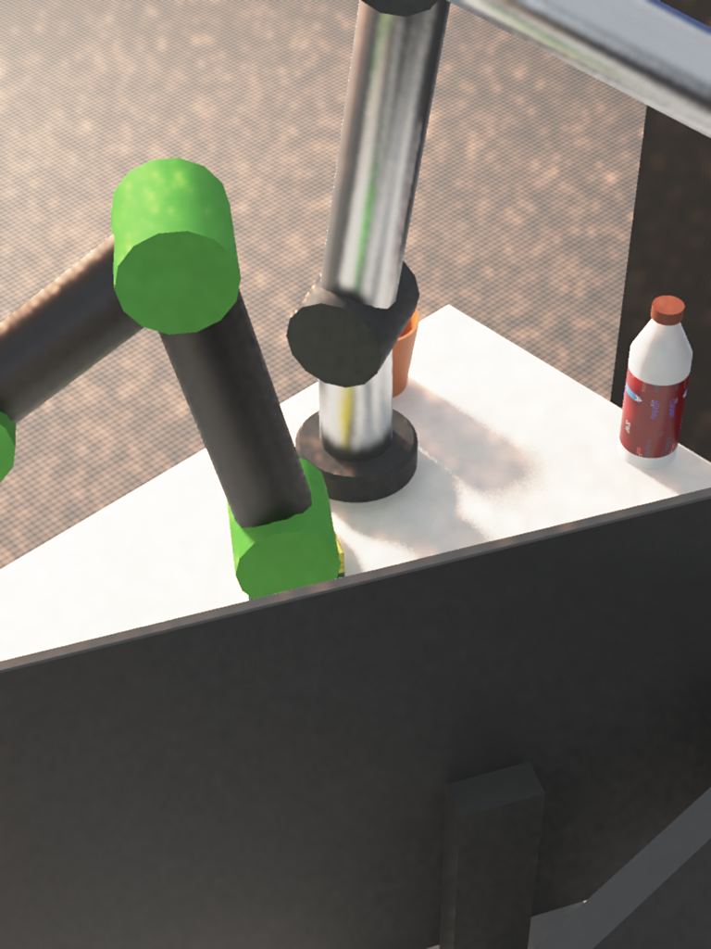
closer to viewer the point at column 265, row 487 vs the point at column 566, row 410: point at column 265, row 487
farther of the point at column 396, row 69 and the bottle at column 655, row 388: bottle at column 655, row 388
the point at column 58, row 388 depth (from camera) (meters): 1.1
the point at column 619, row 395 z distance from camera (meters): 2.2
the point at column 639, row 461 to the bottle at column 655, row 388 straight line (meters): 0.1
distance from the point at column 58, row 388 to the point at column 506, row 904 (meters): 0.5
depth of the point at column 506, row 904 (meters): 1.0
